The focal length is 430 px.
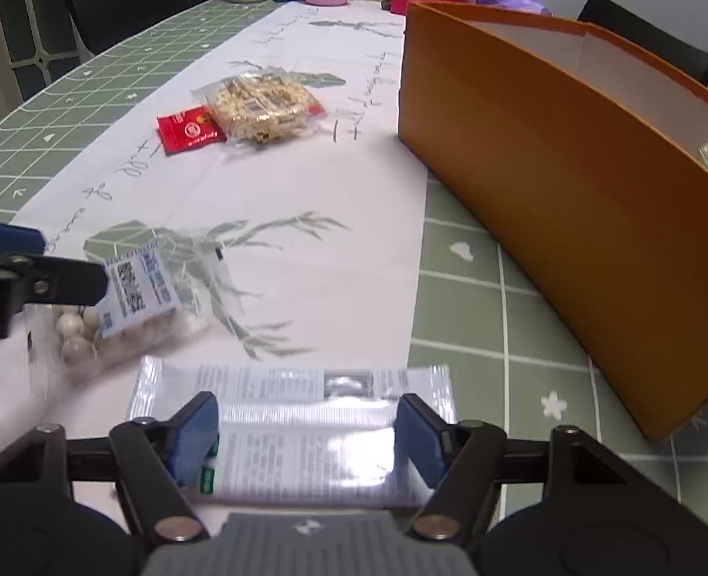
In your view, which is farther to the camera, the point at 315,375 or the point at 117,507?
the point at 315,375

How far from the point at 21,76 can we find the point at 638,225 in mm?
2076

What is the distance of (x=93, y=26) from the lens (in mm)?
596

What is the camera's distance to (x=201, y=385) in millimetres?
178

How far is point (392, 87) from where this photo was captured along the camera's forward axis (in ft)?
1.383

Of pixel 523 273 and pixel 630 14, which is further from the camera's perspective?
pixel 630 14

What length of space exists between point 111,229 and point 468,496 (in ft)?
0.861

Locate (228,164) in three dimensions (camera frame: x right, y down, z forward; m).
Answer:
(-0.090, -0.091, 0.305)

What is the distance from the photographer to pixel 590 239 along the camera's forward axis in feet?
0.621

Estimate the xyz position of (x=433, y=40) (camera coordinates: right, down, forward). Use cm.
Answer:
(5.6, -16.2, 25.5)

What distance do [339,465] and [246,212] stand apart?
0.553ft

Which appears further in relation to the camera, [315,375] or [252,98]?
[252,98]

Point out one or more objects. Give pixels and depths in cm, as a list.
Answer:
- flat silver packet (293,418): 17.0 cm

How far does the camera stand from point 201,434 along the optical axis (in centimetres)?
11.7

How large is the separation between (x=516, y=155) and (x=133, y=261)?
20.5cm

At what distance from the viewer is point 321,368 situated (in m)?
0.192

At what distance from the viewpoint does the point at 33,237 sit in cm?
17.8

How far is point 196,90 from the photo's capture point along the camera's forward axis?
0.408 meters
